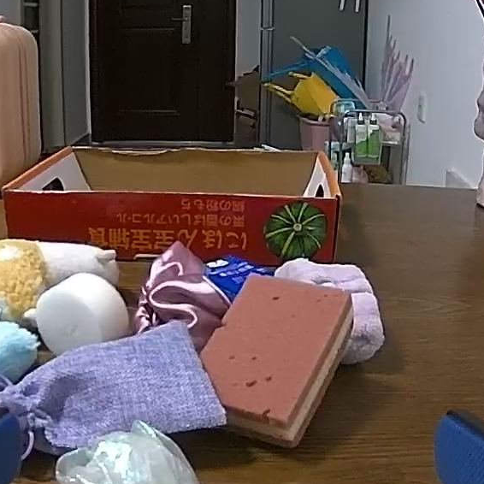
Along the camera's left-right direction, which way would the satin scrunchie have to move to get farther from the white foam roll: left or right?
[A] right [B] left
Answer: A
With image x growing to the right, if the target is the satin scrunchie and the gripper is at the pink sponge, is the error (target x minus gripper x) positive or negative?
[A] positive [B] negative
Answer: B
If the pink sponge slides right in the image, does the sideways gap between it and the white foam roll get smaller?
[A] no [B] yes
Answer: A
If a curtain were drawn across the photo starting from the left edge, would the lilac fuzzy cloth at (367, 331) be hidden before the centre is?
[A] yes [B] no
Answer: B
